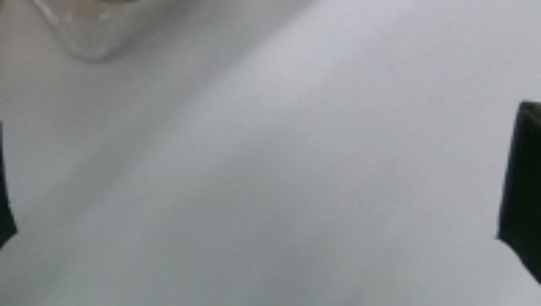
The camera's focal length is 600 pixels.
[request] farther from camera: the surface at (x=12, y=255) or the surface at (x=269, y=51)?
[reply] surface at (x=269, y=51)
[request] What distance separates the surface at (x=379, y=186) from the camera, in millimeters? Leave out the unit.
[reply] 198
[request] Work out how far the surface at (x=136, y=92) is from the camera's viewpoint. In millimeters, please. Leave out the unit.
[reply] 171
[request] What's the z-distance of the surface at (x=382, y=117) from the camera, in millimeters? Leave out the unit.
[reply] 198
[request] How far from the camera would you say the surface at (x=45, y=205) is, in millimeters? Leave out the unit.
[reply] 163
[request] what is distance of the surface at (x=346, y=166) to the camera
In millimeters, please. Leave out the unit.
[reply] 194
